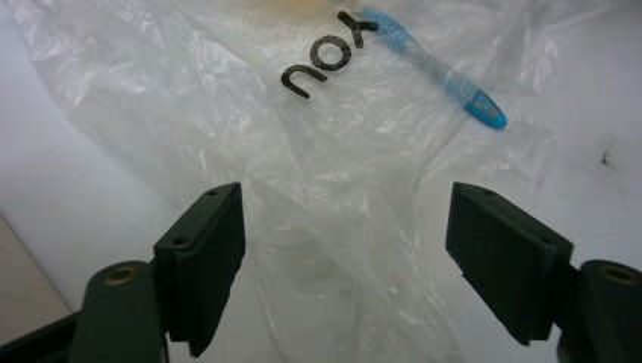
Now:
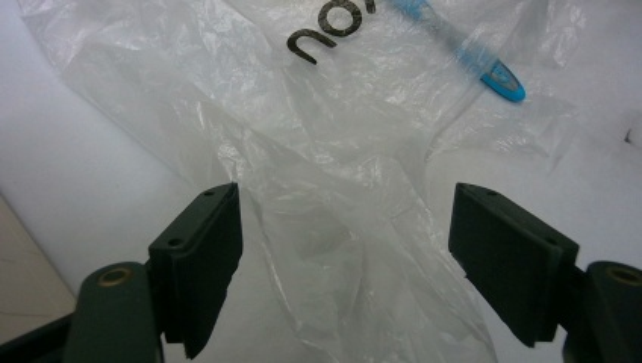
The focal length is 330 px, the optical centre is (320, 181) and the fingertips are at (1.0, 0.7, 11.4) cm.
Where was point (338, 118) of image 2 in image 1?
[330, 151]
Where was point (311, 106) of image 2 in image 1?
[304, 141]
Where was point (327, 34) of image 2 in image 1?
[319, 68]
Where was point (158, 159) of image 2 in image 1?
[161, 194]
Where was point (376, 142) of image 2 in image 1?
[366, 173]
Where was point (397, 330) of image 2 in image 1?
[393, 353]
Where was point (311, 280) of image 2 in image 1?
[306, 312]
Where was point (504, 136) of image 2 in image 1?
[489, 162]
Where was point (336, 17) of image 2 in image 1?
[327, 52]
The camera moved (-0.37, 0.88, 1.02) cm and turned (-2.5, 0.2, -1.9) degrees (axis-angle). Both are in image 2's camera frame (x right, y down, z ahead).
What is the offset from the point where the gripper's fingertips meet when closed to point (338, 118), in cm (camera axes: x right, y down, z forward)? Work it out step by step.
Same point in image 1: (330, 151)
Lens distortion: small
Without the rotation = (330, 151) rotated by (2.5, -0.2, 1.9) degrees = (330, 137)
Shift in y = 137 - 118 = 19 px
Pixels from centre = 137 - 181 = -44 px
Depth = (focal length * move down - pixels from centre * move ahead) / shift = (330 * 0.88 - (-44) * 1.02) / 19 = (290.4 - (-44.88)) / 19 = 335.28 / 19 = 17.6 cm
Right of the camera = (x - centre x) * depth / focal length = (338 - 320) * 17.6 / 330 = 1.0 cm
Down from the camera = (y - centre y) * depth / focal length = (118 - 181) * 17.6 / 330 = -3.4 cm
Offset = (right, down, depth) - fingertips = (1.0, -3.4, 17.6) - (1.0, 0.7, 11.4) = (0.0, -4.1, 6.2) cm
Between the fingers? no
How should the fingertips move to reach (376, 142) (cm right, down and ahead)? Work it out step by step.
Same point in image 1: (366, 173)
Lens distortion: small
Without the rotation = (366, 173) rotated by (2.5, -0.2, 1.9) degrees = (365, 160)
Shift in y = 160 - 142 = 18 px
Pixels from centre = 160 - 181 = -21 px
Depth = (focal length * move down - pixels from centre * move ahead) / shift = (330 * 0.88 - (-21) * 1.02) / 18 = (290.4 - (-21.42)) / 18 = 311.82 / 18 = 17.3 cm
Right of the camera = (x - centre x) * depth / focal length = (376 - 320) * 17.3 / 330 = 2.9 cm
Down from the camera = (y - centre y) * depth / focal length = (142 - 181) * 17.3 / 330 = -2.0 cm
Offset = (right, down, depth) - fingertips = (2.9, -2.0, 17.3) - (1.0, 0.7, 11.4) = (1.9, -2.7, 5.9) cm
Between the fingers? no
